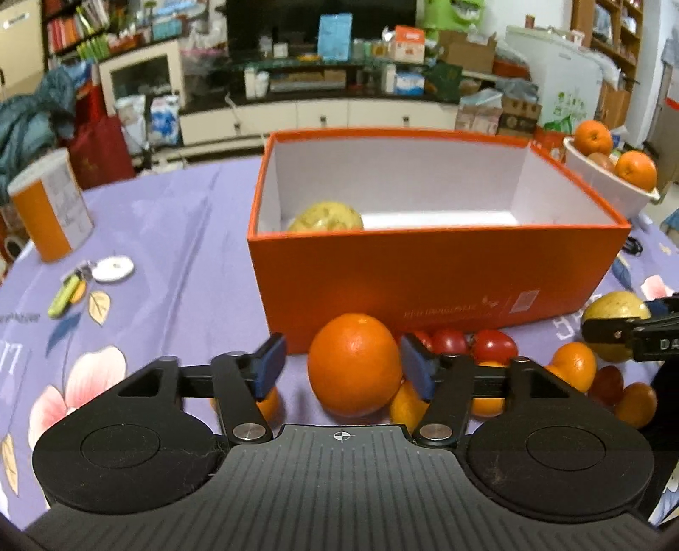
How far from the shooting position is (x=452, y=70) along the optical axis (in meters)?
1.256

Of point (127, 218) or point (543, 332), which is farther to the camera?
point (127, 218)

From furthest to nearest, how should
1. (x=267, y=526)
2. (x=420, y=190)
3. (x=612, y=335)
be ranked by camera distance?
(x=420, y=190) → (x=612, y=335) → (x=267, y=526)

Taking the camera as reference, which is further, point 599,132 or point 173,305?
point 599,132

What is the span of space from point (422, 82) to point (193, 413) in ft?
5.281

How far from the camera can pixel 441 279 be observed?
7.16 inches

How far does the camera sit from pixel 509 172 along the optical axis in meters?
0.333

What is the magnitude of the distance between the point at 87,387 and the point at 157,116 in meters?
1.545

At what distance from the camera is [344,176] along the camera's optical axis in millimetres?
313

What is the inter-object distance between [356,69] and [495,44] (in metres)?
0.817

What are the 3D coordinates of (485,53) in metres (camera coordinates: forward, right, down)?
(1.329, 0.761, -1.165)

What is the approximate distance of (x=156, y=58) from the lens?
1.124 meters

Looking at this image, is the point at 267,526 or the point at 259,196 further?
the point at 259,196

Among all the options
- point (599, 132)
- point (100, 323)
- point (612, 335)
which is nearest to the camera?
point (612, 335)

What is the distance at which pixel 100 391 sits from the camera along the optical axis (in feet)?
0.578

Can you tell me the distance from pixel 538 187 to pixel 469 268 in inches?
8.33

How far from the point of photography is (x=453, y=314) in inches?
8.17

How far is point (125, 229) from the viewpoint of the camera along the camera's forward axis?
1.091 feet

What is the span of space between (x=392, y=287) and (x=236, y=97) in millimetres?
1515

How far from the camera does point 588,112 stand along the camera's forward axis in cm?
146.0

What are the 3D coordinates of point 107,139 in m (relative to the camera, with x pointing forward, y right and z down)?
(1.020, -1.060, -0.560)

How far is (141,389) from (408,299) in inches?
5.98

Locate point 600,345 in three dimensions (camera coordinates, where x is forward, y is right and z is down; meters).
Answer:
(0.183, 0.198, 0.063)
